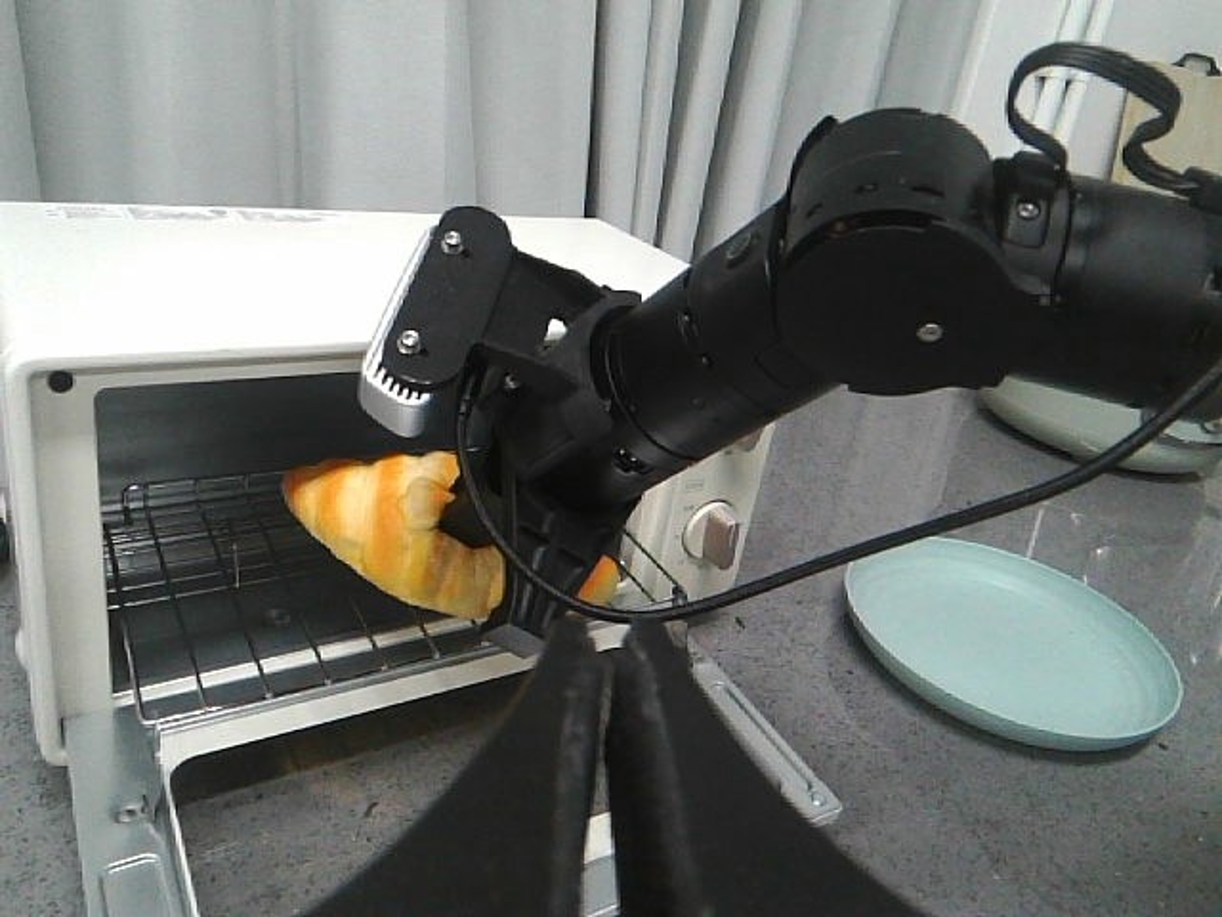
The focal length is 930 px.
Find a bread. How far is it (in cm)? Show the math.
Location: (375, 511)
Edges: (389, 457), (396, 596)
Size in the image = sqrt((396 - 389)**2 + (596 - 457)**2) = 139 px
True size ~ 6.1 cm
Distance = focal length * true size / size in the image = 930 * 6.1 / 139 = 40.8 cm
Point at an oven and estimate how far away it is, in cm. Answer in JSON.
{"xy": [184, 342], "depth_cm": 33.4}
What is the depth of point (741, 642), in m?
0.550
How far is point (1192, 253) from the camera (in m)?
0.221
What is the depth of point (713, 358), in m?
0.271
